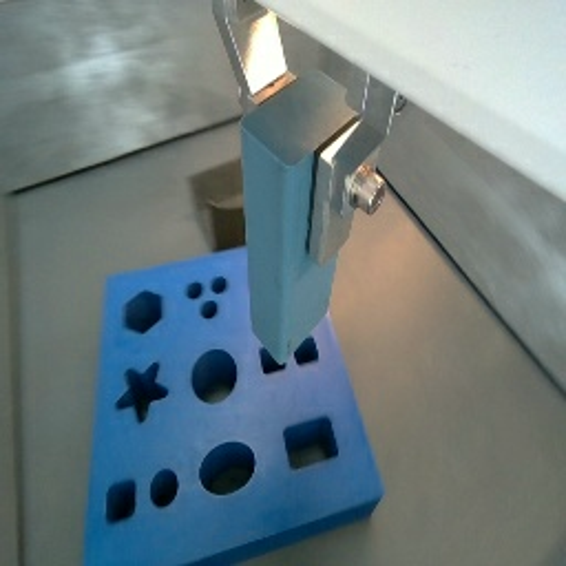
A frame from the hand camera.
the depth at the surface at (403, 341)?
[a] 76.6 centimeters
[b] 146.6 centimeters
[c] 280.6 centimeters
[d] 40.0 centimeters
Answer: d
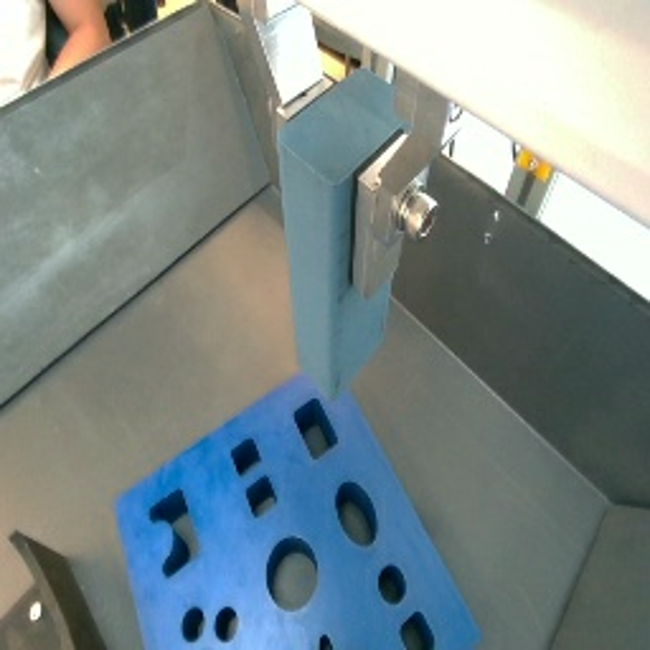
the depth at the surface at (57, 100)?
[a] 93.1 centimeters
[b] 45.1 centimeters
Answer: b
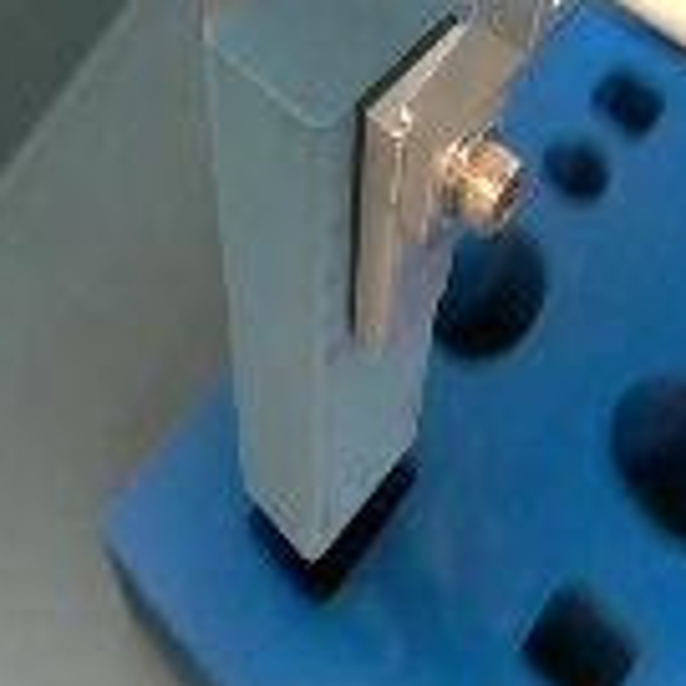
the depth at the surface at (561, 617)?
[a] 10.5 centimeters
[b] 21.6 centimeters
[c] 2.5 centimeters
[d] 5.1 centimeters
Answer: b
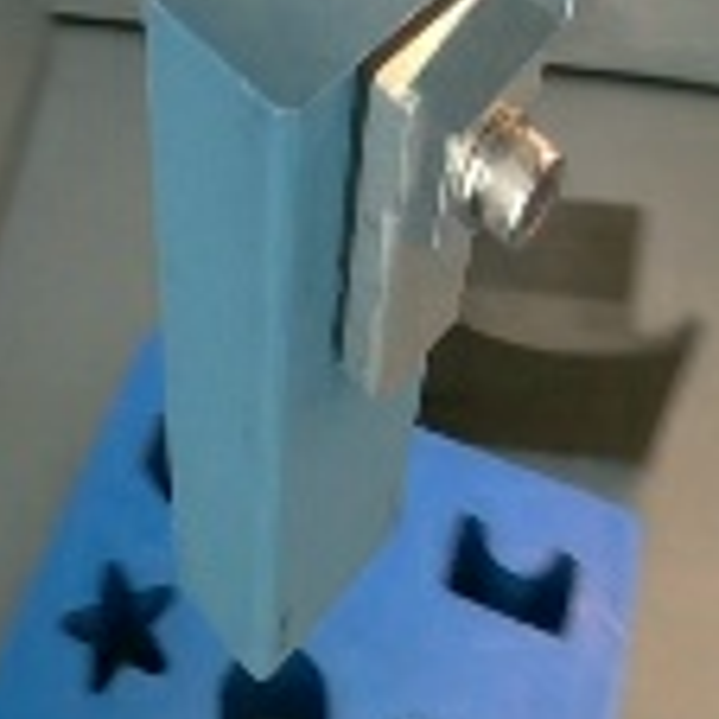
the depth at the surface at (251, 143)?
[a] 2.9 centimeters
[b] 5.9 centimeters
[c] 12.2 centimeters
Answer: c
